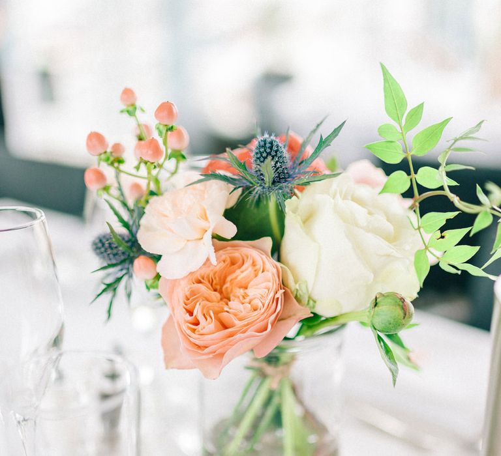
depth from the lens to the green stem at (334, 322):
542 millimeters.
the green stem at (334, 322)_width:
6 millimeters.
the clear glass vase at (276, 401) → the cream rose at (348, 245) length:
147 millimeters.
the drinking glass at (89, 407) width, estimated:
76 millimeters.
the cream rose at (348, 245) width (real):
92 millimeters.
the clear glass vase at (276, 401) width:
78 millimeters.
